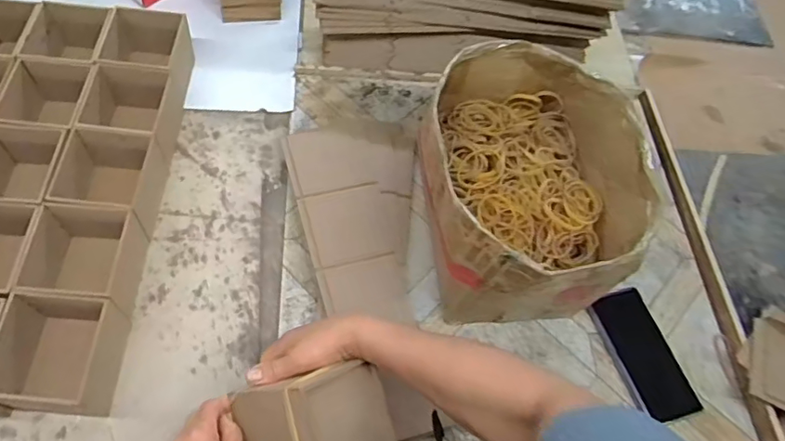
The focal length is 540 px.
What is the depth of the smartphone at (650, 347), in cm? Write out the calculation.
Edges: (607, 294), (677, 419)
Actual span parallel to the image plane ≈ 18.7 cm
Apparent span = √((677 - 607)² + (419 - 294)²) = 143 px
Distance from the camera = focal length × actual span / apparent span = 540 × 18.7 / 143 = 70.6 cm
